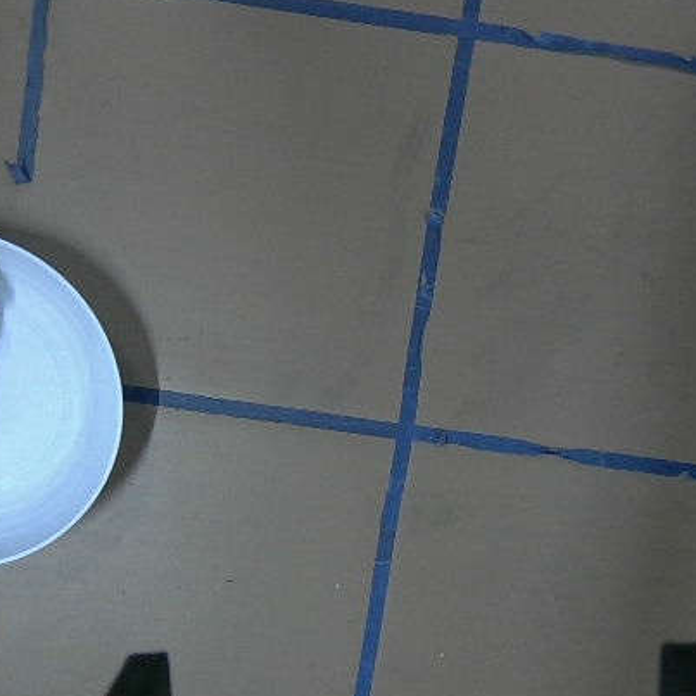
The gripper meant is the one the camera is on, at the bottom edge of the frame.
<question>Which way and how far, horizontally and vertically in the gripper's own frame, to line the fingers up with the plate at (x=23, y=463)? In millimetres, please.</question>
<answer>left 215mm; down 33mm</answer>
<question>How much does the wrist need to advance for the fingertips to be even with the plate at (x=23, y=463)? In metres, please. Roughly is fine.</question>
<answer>approximately 0.33m</answer>
